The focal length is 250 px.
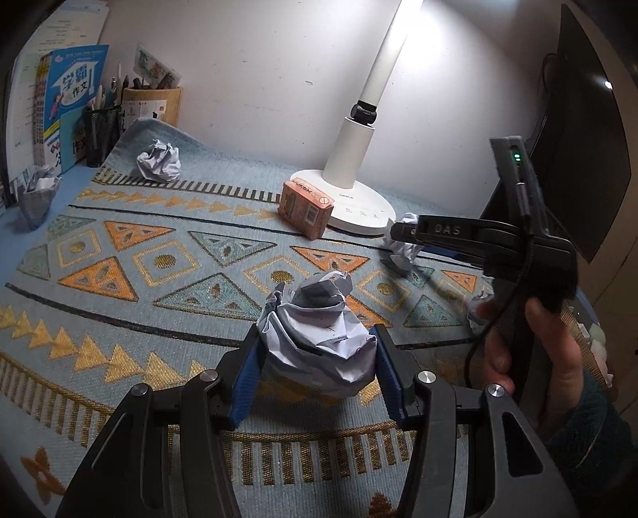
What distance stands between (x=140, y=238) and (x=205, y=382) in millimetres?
169

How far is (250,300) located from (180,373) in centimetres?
7.4

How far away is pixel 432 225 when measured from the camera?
15.2 cm

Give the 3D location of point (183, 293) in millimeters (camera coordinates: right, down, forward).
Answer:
(-94, 19, 154)

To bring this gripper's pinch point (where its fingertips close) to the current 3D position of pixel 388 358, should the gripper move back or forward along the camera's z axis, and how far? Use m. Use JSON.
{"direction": "back", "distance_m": 0.042}

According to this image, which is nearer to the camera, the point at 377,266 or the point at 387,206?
the point at 377,266

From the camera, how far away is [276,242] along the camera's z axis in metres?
0.23

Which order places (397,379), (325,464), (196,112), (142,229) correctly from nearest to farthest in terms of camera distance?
(397,379) < (325,464) < (142,229) < (196,112)

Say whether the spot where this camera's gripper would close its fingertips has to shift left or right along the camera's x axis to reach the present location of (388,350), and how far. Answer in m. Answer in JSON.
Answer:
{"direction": "right", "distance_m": 0.030}

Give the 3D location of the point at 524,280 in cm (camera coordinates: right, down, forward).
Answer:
(11.8, 0.8, 10.2)

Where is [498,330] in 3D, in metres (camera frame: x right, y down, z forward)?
(0.129, 0.046, 0.133)

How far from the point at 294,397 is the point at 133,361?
0.10m

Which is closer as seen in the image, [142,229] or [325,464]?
[325,464]

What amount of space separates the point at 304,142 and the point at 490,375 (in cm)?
38.3

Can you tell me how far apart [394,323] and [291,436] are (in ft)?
0.41

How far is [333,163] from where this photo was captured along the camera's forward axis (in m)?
0.32

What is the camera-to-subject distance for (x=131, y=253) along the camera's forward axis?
161 mm

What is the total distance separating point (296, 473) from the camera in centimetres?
9.2

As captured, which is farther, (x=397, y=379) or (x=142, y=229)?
(x=142, y=229)

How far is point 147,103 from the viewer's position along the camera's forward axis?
0.20m

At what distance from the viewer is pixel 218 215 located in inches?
9.15

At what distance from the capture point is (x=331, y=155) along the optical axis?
319 millimetres

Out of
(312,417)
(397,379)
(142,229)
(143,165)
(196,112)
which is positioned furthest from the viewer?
(196,112)

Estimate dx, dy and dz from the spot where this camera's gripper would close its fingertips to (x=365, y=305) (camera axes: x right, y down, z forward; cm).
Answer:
(4.2, -0.1, 7.0)

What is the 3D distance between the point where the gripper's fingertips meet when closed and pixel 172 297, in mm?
102

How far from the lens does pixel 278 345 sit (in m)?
0.10

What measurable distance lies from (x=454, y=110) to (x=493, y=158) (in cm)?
15.8
